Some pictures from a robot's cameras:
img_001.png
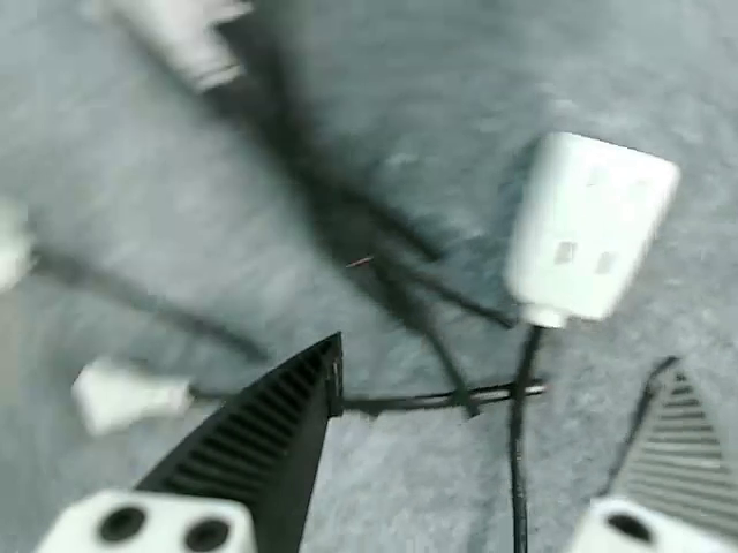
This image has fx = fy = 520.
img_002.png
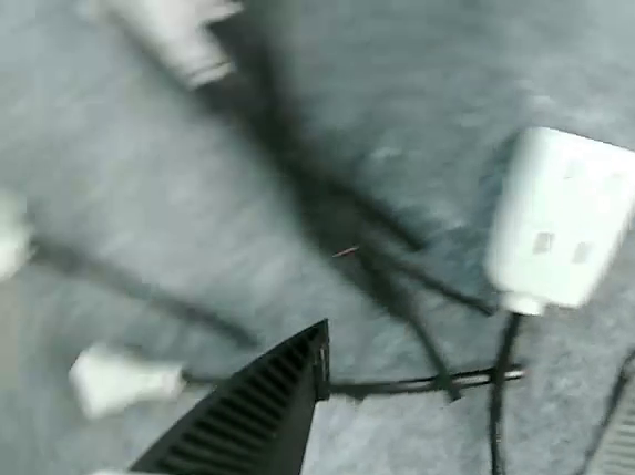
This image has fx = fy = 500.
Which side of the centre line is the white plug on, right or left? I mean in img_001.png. right
